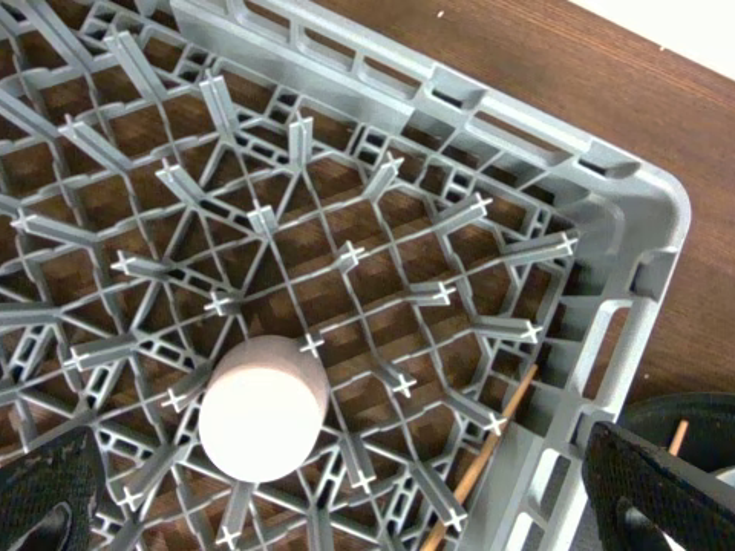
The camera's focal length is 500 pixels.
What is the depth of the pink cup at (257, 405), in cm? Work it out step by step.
Real span ≈ 5.8 cm
Endpoints: (209, 385), (319, 432)
Span in the image = √((319 − 209)² + (432 − 385)²) = 120 px
Distance = focal length × real span ÷ span in the image = 500 × 5.8 ÷ 120 = 24.2 cm
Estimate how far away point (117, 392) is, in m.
0.326
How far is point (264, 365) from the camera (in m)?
0.243
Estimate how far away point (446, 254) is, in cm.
35.1
